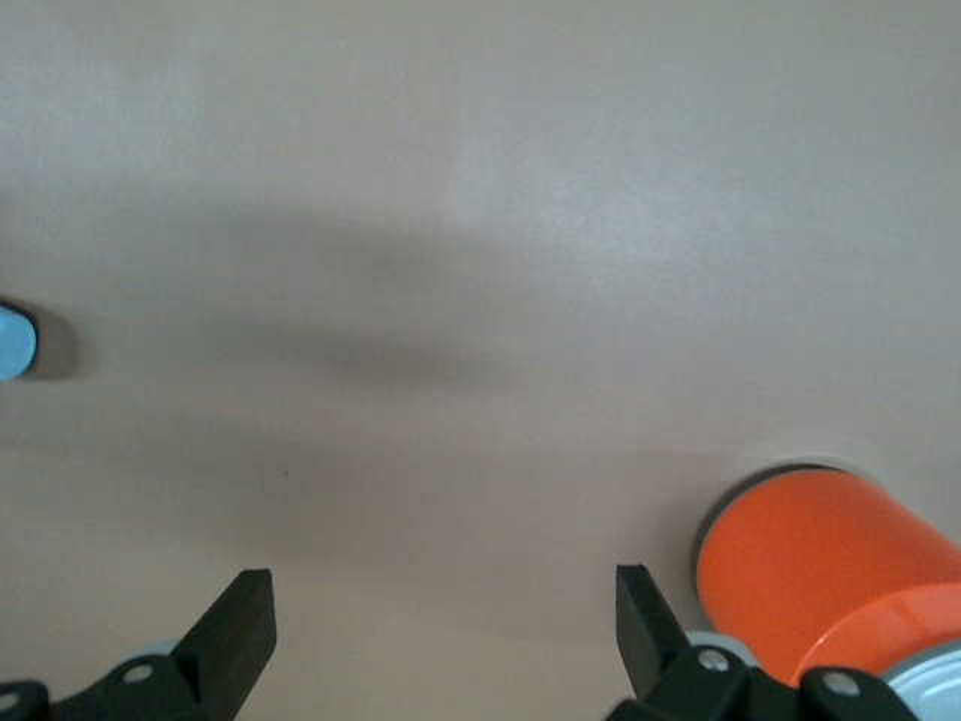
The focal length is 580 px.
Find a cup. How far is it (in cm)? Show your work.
Location: (14, 341)
Opposite edges: (19, 310), (19, 377)
Size in pixels = 377 - 310 = 67 px
Actual size ~ 5.5 cm
Distance from the camera = focal length * actual size / size in pixels = 580 * 5.5 / 67 = 47.6 cm
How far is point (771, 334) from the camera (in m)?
0.458
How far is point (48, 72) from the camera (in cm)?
43.3
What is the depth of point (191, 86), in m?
0.431
